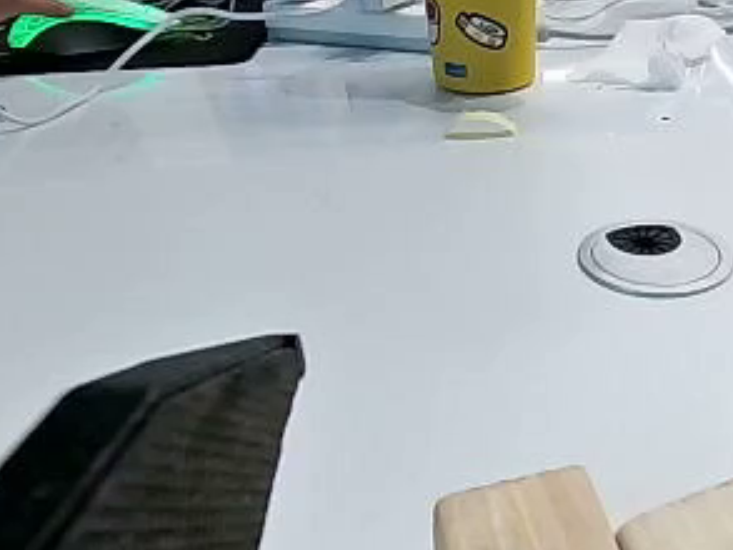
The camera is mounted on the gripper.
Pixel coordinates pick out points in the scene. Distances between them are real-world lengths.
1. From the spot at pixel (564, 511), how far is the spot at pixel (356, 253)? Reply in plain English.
My estimate is 0.172 meters.
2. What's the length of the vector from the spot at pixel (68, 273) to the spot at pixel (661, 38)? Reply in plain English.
Around 0.409 meters, point to point.
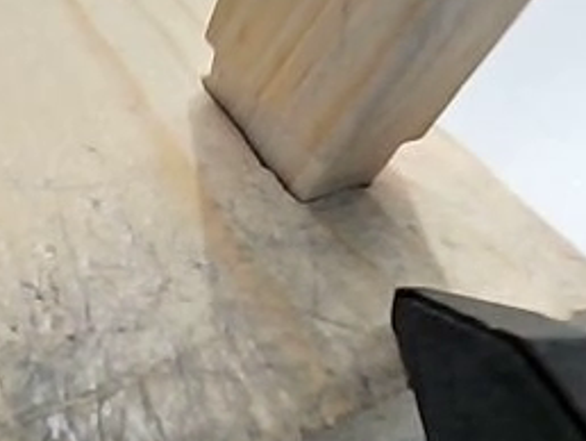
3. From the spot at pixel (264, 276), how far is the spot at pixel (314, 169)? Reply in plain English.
My estimate is 0.022 meters.
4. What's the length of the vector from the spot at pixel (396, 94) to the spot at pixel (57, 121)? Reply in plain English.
Around 0.061 meters, point to point.
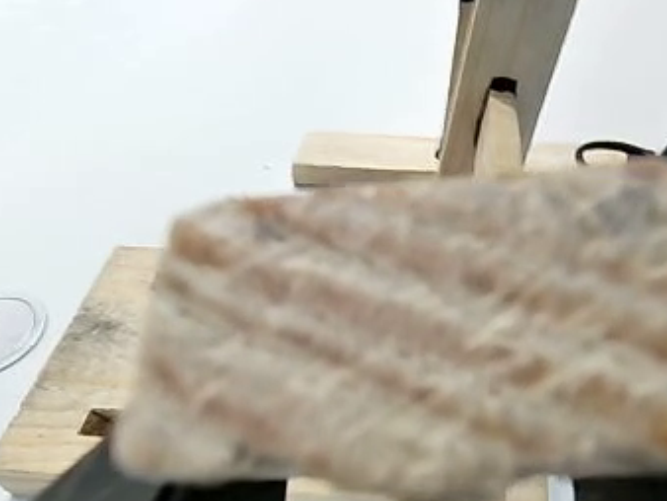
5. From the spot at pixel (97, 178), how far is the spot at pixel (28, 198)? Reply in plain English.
My estimate is 0.044 meters.
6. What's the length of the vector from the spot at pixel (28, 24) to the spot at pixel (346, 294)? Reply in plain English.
Around 0.668 meters, point to point.
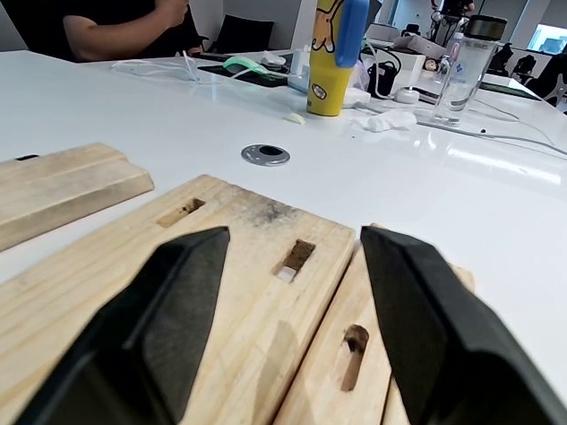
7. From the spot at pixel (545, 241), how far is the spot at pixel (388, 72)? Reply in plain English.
My estimate is 0.578 meters.
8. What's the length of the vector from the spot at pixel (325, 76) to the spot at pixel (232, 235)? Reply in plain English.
Around 0.417 meters, point to point.
